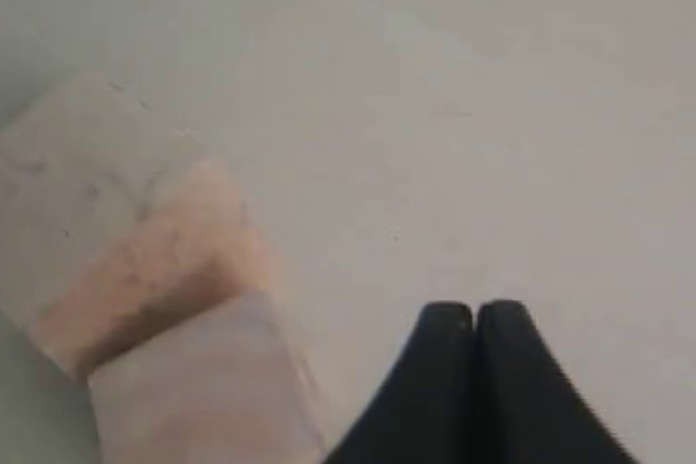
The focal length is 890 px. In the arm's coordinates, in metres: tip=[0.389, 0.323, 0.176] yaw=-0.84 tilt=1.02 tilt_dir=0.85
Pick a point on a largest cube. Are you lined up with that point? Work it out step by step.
Largest cube: pixel (46, 202)
Where the gripper would land if it went straight down: below the picture
Gap right in the picture ≈ -0.164 m
Gap up in the picture ≈ 0.112 m
Picture right, in the arm's axes = (cos(yaw), sin(yaw)) = (cos(-0.84), sin(-0.84)) = (0.667, -0.745)
Picture up, in the arm's axes = (-sin(yaw), cos(yaw)) = (0.745, 0.667)
Move = gap right · picture right + gap up · picture up = -0.164 · (0.667, -0.745) + 0.112 · (0.745, 0.667) = (-0.026, 0.197) m
Goal = tip + move = (0.389, 0.323) + (-0.026, 0.197) = (0.363, 0.520) m
Length of the move = √((-0.026)² + 0.197²) = 0.199 m
Lined up (within 0.02 m)? 0.199 ≥ 0.02, so no
